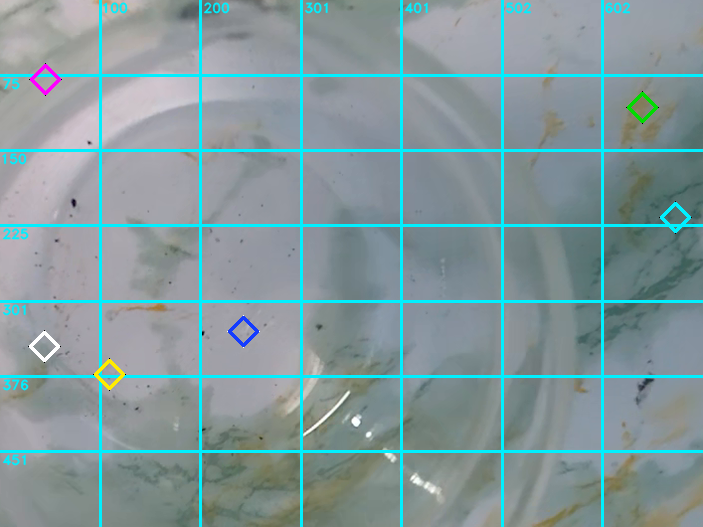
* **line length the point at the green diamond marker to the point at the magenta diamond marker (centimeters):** 16
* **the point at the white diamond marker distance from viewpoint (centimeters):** 17
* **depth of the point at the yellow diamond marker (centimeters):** 17
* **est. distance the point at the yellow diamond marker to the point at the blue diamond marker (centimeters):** 4
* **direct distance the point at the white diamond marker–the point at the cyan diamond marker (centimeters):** 18
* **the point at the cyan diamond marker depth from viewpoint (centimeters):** 21
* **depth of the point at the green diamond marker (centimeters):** 21
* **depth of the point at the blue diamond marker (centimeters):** 18
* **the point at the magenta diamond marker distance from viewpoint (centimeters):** 17
